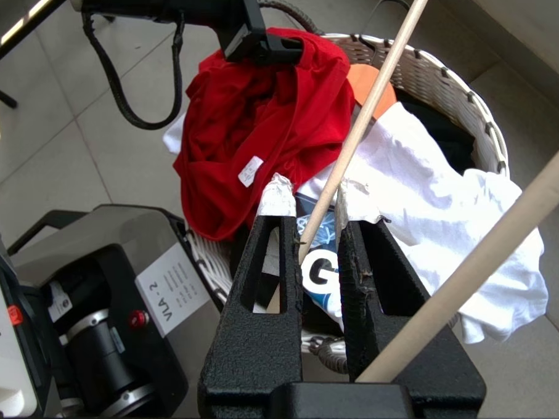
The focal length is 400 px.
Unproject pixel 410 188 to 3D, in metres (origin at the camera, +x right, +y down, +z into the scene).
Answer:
(0.127, -0.020, 0.392)

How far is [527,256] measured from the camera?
0.326 m

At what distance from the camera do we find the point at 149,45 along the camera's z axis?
41.43 inches

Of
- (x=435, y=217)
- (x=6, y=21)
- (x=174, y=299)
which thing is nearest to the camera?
(x=435, y=217)

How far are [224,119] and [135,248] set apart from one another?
0.298 metres

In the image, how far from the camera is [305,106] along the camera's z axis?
39.3cm

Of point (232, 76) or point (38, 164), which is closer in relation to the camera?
point (232, 76)

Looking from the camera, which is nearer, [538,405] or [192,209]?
[192,209]

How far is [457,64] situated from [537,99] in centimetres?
15.1

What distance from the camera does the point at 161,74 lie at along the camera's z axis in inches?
39.90

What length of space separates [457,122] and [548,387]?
1.453 ft

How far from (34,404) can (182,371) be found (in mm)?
180

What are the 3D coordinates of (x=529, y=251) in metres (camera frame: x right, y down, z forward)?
(0.206, 0.035, 0.328)

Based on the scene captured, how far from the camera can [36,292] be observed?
55.9 cm

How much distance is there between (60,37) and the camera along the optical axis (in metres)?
1.191

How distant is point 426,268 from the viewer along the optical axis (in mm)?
352

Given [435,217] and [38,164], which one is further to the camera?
[38,164]

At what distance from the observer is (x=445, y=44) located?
753mm

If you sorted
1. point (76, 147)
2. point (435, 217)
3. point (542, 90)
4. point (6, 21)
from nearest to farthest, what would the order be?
point (435, 217), point (542, 90), point (76, 147), point (6, 21)

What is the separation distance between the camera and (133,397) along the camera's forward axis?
2.081ft

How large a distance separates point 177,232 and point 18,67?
1.030m

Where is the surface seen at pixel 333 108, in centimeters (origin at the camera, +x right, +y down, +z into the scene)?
(5.5, -10.3, 40.7)

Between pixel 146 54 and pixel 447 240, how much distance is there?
0.954 m
